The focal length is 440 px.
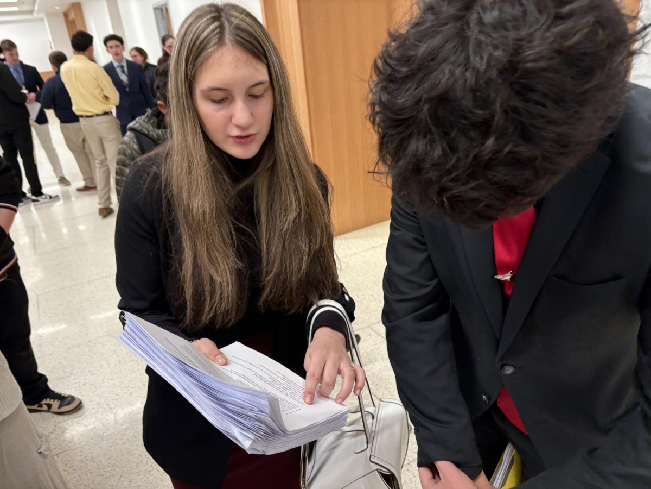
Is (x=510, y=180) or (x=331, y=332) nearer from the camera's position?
(x=510, y=180)

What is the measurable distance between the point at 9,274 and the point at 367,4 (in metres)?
2.89

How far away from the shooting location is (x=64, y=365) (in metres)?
2.42

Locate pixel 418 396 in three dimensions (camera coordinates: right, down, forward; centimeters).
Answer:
(18, 29, 83)

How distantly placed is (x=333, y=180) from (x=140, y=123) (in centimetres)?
170

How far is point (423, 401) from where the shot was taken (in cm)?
83

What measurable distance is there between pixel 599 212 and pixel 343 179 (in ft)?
10.0

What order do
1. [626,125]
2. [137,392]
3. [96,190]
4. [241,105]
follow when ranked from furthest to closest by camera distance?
[96,190] > [137,392] > [241,105] > [626,125]

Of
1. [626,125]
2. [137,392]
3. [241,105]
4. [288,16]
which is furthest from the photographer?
[288,16]

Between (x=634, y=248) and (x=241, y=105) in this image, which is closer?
(x=634, y=248)

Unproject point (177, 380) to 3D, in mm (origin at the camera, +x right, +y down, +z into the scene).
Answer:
(-257, 236, 766)

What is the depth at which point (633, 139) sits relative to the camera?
59 centimetres

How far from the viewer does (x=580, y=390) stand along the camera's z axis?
2.50 feet

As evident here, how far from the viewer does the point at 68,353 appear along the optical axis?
2520 mm

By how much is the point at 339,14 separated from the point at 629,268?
3.06 m

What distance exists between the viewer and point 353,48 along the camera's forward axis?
330cm

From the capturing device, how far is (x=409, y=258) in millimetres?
819

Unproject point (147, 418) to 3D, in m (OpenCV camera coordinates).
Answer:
(-0.44, 0.43, 1.08)

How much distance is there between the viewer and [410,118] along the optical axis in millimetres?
512

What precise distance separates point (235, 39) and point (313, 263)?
0.55 meters

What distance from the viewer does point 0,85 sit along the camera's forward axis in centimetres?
468

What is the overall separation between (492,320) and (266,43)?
77 cm

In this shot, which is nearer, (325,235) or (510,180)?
(510,180)
